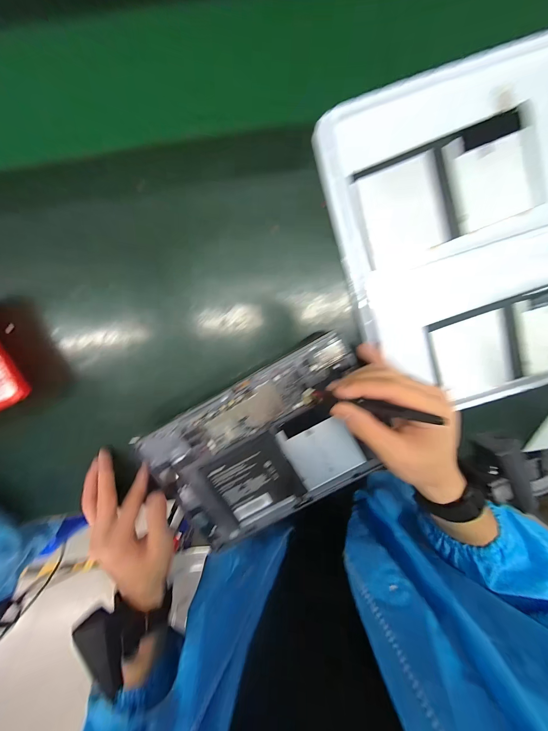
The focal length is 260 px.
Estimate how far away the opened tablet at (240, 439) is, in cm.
29.5
